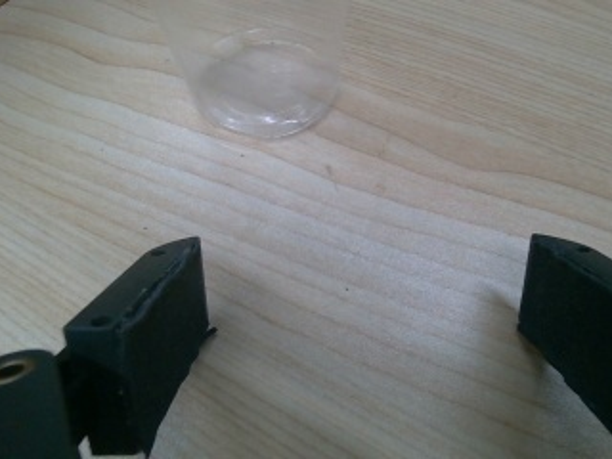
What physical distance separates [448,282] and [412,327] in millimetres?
16

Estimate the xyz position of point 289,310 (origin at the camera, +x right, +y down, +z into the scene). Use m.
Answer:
(-0.004, 0.020, 0.104)

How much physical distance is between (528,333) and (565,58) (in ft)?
0.356

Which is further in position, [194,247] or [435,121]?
[435,121]

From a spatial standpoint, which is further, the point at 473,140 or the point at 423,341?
the point at 473,140

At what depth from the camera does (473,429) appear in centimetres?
8.8

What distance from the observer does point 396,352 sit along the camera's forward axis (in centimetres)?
9.7

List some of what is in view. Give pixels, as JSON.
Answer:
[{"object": "glass", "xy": [262, 90]}]

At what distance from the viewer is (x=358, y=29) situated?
0.512 ft

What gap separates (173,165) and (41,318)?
5.3 centimetres

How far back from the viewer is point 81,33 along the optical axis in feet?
0.528

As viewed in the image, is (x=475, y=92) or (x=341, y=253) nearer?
(x=341, y=253)

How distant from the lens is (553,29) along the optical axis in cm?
15.2

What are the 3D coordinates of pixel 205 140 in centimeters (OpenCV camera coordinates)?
(-3.1, -2.8, 13.2)

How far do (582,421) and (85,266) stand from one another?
0.126 meters

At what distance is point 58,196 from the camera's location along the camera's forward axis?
0.406ft

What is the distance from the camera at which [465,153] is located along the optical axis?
12.5 cm

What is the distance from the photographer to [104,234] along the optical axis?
117 millimetres
